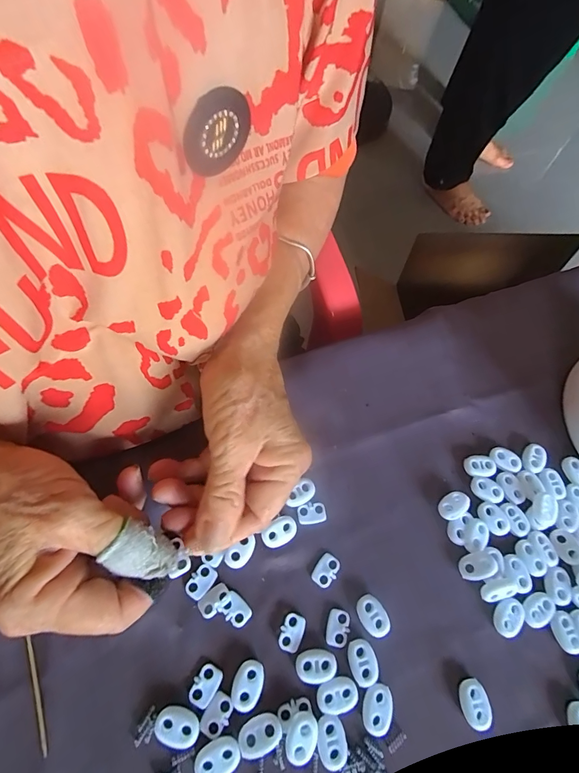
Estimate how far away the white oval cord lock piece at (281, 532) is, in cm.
24.6
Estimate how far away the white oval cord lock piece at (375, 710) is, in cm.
21.0
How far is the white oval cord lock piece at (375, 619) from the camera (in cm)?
23.1
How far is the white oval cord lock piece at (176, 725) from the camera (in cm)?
20.0
